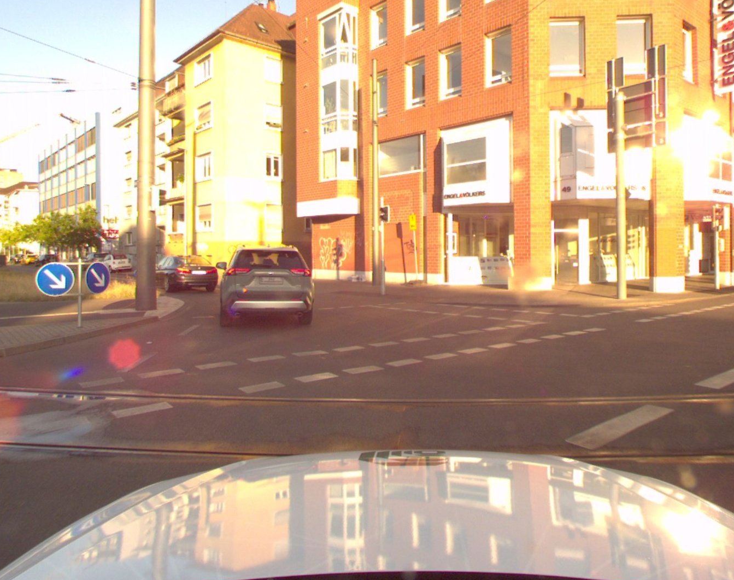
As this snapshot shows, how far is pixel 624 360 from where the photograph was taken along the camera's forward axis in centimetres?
695

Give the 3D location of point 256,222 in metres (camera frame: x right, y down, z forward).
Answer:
(-7.12, -4.37, 34.76)

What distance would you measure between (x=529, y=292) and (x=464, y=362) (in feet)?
37.7

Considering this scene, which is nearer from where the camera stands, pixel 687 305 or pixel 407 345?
pixel 407 345

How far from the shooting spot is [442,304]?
15585 mm

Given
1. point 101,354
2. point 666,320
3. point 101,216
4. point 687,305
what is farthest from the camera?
point 101,216

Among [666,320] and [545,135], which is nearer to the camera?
[666,320]

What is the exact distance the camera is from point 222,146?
3326 centimetres

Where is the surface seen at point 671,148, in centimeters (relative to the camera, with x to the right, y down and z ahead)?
(1080, -494, 1789)

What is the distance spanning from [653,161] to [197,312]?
16027 millimetres

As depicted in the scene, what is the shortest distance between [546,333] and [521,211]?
10.5 metres

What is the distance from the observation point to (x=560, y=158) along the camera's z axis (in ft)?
60.1

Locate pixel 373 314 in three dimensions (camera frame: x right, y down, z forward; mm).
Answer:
(188, 570, 13105)

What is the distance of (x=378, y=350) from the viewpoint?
8.03 metres

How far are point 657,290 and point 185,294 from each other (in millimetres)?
17043

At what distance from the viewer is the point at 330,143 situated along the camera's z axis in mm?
25908

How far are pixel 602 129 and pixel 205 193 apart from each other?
2602 centimetres

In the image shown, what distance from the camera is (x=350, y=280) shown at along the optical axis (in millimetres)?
26199

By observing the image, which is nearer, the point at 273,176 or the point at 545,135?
the point at 545,135

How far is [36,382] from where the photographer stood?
6.47 metres

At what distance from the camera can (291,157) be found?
36.1 metres

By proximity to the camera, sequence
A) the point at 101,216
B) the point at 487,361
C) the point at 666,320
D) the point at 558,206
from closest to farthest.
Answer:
the point at 487,361, the point at 666,320, the point at 558,206, the point at 101,216

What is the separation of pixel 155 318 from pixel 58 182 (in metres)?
80.2
